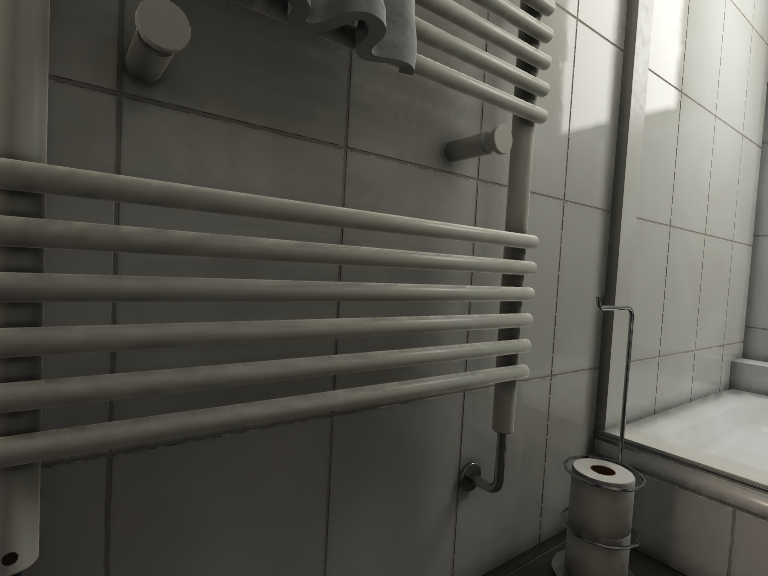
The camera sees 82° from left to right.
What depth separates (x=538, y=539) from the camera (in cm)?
90.9

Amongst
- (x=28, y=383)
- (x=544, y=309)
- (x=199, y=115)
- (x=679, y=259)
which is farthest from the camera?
(x=679, y=259)

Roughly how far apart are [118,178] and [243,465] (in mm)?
345

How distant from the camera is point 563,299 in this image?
0.900 meters

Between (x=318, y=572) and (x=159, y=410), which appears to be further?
(x=318, y=572)

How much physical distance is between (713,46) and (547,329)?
106.5cm

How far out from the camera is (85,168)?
411 millimetres

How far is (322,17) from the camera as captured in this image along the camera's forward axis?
0.400 m

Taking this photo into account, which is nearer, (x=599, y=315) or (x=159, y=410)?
(x=159, y=410)

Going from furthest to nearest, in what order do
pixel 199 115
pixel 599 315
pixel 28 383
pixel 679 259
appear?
pixel 679 259, pixel 599 315, pixel 199 115, pixel 28 383

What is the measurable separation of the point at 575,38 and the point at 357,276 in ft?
2.219

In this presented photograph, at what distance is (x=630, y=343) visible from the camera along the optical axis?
830mm

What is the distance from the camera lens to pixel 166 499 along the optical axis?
0.474 meters

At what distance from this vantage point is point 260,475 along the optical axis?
1.757 ft

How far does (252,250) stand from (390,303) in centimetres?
26.6

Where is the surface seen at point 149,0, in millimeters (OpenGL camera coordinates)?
(-182, 223, -344)

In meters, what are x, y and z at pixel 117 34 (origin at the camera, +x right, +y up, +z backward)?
(-0.251, 0.239, -0.419)

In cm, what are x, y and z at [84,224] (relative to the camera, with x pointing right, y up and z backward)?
(-22.7, 4.8, -33.7)

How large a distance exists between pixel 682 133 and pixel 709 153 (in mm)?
203

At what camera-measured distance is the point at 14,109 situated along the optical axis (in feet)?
1.043

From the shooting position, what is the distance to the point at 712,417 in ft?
4.013

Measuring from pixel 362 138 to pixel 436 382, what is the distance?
0.334 metres

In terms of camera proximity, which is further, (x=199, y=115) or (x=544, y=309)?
(x=544, y=309)
